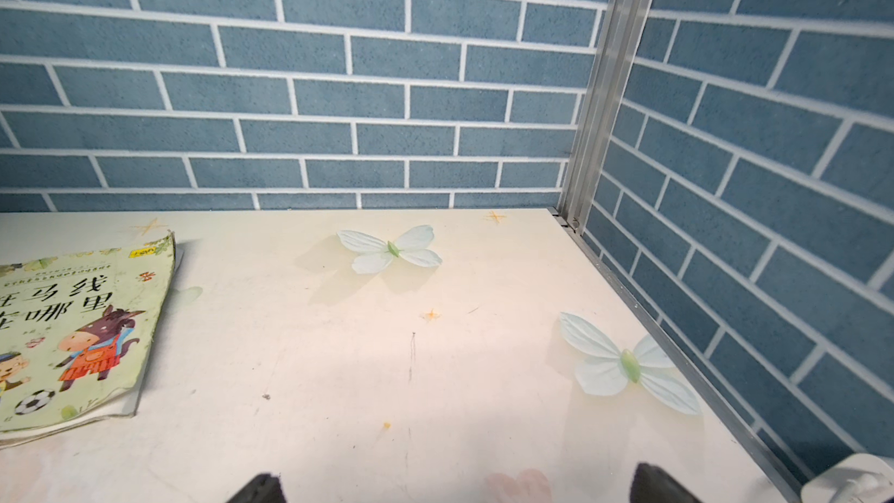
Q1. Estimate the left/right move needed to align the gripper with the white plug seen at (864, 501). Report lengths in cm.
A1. 23.6 right

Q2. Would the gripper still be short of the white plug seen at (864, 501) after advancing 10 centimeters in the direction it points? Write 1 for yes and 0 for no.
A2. 0

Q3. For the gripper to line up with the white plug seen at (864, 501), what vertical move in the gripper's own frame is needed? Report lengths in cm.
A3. 11.2 down

